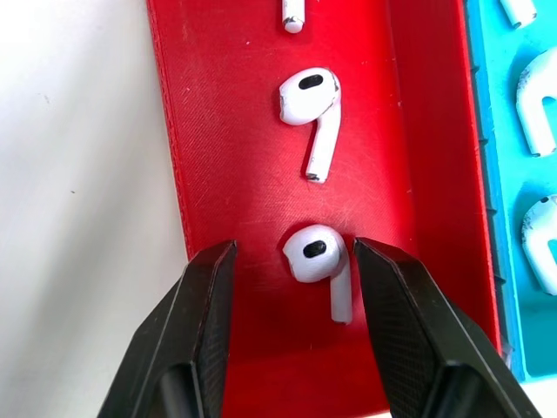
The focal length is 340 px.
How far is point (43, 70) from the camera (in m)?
0.102
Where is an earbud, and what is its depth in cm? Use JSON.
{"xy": [316, 252], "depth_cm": 10.1}
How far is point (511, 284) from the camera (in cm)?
8.3
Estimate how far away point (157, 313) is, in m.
0.065
